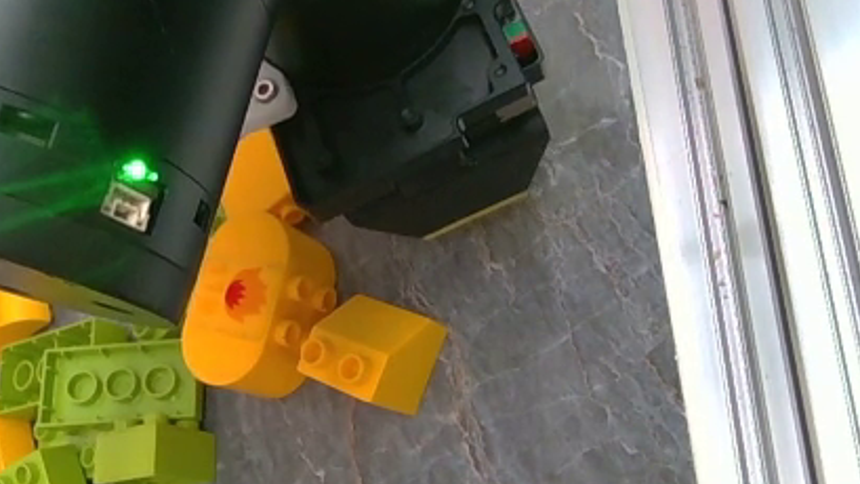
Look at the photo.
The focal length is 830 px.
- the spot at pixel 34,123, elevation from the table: 18.9 cm
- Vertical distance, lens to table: 24.0 cm
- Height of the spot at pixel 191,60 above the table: 17.3 cm
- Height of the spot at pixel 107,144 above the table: 18.0 cm
